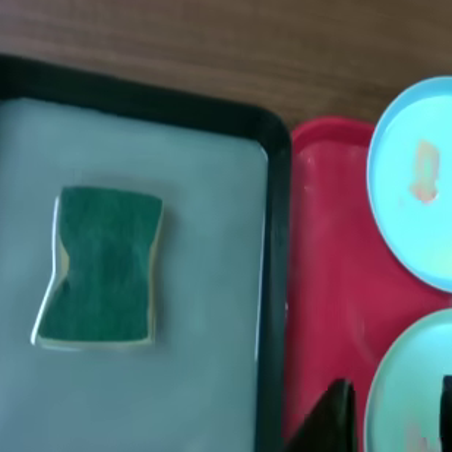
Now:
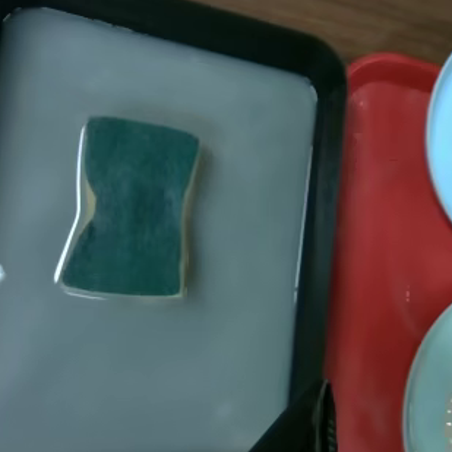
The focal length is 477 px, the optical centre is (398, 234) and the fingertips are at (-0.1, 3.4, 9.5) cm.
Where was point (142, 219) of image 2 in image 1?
[111, 273]
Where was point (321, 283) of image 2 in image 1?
[279, 320]
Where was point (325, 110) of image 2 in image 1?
[274, 167]
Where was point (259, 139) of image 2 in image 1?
[217, 197]
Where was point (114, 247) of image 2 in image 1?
[87, 300]
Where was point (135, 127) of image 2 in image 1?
[104, 193]
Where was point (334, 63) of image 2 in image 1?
[279, 128]
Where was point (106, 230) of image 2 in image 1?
[79, 285]
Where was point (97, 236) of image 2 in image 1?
[71, 291]
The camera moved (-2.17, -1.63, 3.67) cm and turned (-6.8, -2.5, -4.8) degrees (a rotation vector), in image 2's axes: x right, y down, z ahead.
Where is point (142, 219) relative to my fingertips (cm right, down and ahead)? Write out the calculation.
Match in image 1: (111, 273)
Lens distortion: small
Corrected for the turn = (111, 273) rotated by (6.8, 2.5, 4.8) degrees = (139, 193)
Parallax in y = 193 - 219 = -26 px
Pixels from centre = 193 - 234 = -41 px
Depth = (focal length · move down - pixels from centre · move ahead) / parallax = (477 · (-1.63) - (-41) · 3.67) / (-26) = (-777.51 - (-150.47)) / (-26) = -627.04 / (-26) = 24.1 cm
Right of the camera = (x - centre x) · depth / focal length = (142 - 398) · 24.1 / 477 = -12.9 cm
Down from the camera = (y - centre y) · depth / focal length = (219 - 234) · 24.1 / 477 = -0.8 cm
From the fingertips = (right, down, depth) - fingertips = (-12.9, -0.8, 24.1) - (-0.1, 3.4, 9.5) = (-12.8, -4.2, 14.6) cm
If I closed now, would that point be between the fingertips? no
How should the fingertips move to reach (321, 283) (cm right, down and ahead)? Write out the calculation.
Match in image 1: (279, 320)
Lens distortion: small
Corrected for the turn = (279, 320) rotated by (6.8, 2.5, 4.8) degrees = (298, 253)
Parallax in y = 253 - 283 = -30 px
Pixels from centre = 253 - 234 = 19 px
Depth = (focal length · move down - pixels from centre · move ahead) / parallax = (477 · (-1.63) - 19 · 3.67) / (-30) = (-777.51 - 69.73) / (-30) = -847.24 / (-30) = 28.2 cm
Right of the camera = (x - centre x) · depth / focal length = (321 - 398) · 28.2 / 477 = -4.6 cm
Down from the camera = (y - centre y) · depth / focal length = (283 - 234) · 28.2 / 477 = 2.9 cm
From the fingertips = (right, down, depth) - fingertips = (-4.6, 2.9, 28.2) - (-0.1, 3.4, 9.5) = (-4.5, -0.5, 18.7) cm
If I closed now, would that point be between the fingertips? no
